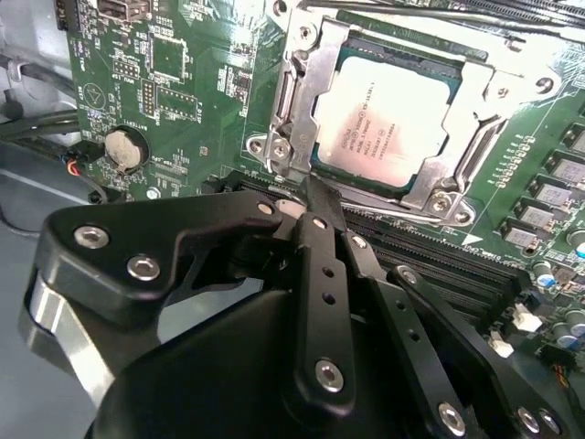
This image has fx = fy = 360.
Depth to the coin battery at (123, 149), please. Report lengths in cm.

17.9

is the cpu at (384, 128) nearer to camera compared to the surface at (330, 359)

No

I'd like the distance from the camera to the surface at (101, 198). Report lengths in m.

0.198

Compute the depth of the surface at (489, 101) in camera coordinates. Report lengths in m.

0.124

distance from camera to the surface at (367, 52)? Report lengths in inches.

4.9

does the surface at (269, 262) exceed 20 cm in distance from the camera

No

